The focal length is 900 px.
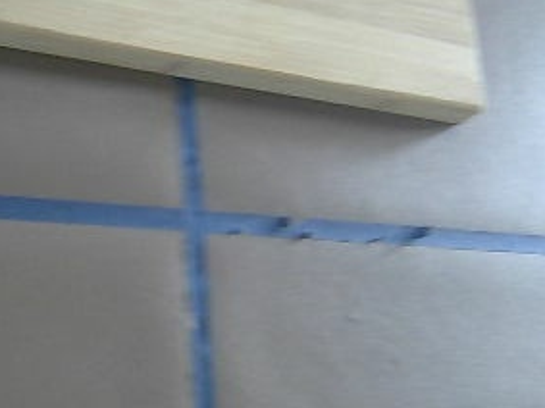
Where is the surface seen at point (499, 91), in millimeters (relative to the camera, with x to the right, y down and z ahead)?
(142, -70, 589)

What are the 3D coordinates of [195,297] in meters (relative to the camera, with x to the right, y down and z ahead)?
(-0.033, 0.041, 0.387)

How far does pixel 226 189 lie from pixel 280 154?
0.043 meters

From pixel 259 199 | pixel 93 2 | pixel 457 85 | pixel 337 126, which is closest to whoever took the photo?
pixel 93 2

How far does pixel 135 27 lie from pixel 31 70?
5.3cm

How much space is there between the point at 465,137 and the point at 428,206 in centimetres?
6.6

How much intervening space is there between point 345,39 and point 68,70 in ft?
0.532

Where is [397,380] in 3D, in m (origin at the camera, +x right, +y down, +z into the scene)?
(0.061, 0.087, 0.443)

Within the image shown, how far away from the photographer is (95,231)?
36.8cm

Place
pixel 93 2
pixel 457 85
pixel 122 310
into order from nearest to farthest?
pixel 122 310, pixel 93 2, pixel 457 85

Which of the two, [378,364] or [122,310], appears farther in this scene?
[378,364]

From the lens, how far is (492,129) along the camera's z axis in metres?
0.569

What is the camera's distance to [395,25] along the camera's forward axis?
1.691 ft

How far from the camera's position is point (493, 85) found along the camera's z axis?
0.587 meters

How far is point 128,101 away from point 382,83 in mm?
154

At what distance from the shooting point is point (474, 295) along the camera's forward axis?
1.646ft

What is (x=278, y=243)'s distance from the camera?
428mm

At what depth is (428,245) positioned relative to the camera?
0.495m

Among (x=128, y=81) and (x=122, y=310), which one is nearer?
(x=122, y=310)

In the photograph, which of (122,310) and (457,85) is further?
(457,85)

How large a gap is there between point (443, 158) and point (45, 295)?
27.1cm

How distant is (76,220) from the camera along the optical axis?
14.33 inches

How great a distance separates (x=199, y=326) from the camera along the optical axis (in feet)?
1.255
